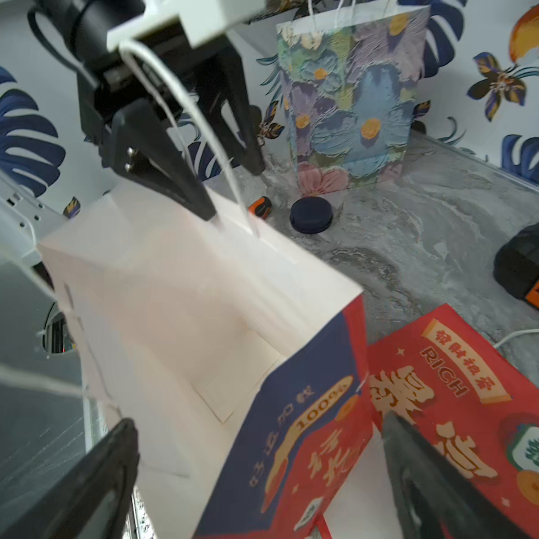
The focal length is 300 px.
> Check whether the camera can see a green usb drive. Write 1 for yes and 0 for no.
0
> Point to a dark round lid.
(311, 214)
